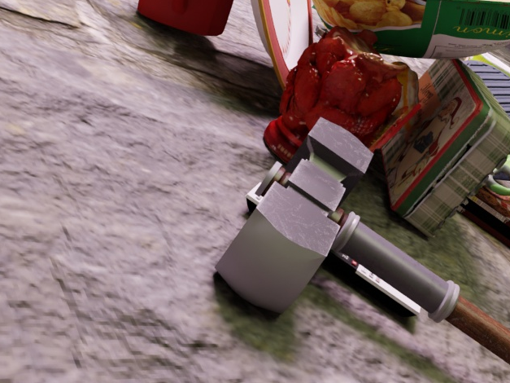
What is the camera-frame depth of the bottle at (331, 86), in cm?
57.1
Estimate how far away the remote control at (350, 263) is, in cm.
45.5
